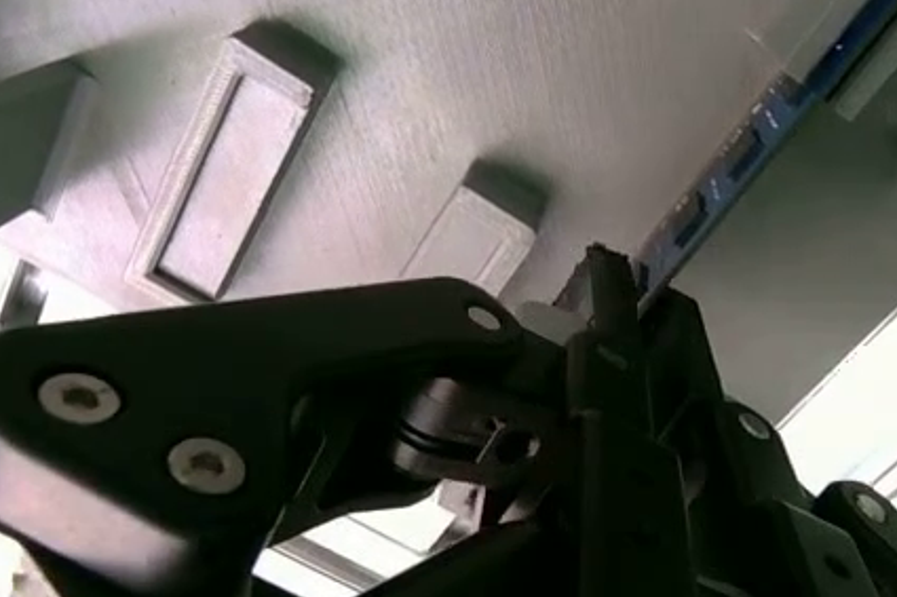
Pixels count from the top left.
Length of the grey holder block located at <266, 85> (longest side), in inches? End to end, the grey holder block located at <266, 85> spans about 2.3 in.
